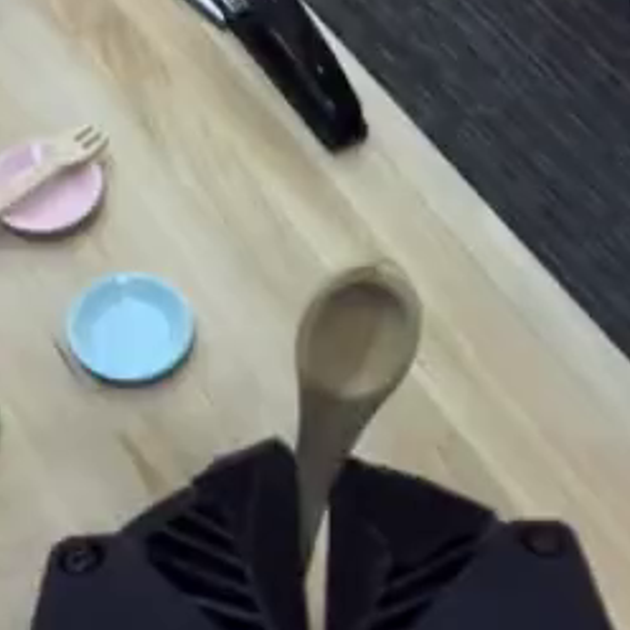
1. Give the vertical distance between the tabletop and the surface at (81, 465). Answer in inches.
It's 0.0 in up.
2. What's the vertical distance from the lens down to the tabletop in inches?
It's 20.8 in up.
